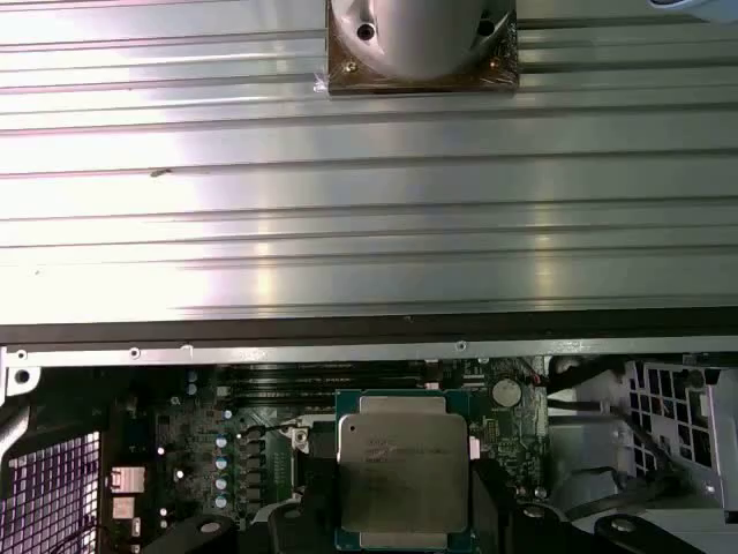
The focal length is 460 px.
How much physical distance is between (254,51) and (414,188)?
0.183 meters

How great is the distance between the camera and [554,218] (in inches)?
14.23

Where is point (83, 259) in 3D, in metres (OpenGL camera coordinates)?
(-0.236, 0.021, -0.377)

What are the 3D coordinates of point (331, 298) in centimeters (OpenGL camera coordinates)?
(-2.8, -1.1, -36.4)

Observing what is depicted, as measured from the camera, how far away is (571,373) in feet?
1.121

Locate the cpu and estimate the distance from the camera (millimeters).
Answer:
[404,468], 151 millimeters

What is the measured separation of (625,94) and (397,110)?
187 mm

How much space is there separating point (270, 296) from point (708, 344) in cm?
28.3

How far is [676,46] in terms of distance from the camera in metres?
0.374

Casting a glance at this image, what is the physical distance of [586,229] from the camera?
360 mm

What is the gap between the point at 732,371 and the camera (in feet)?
0.819

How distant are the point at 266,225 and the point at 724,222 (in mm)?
363

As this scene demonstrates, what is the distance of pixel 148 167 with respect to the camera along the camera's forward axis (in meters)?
0.382

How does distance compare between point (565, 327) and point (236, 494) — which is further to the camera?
point (236, 494)

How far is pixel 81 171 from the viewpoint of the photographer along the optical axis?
1.264ft

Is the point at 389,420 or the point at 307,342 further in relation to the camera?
the point at 307,342

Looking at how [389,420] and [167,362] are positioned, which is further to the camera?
[167,362]

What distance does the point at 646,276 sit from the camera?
355 mm
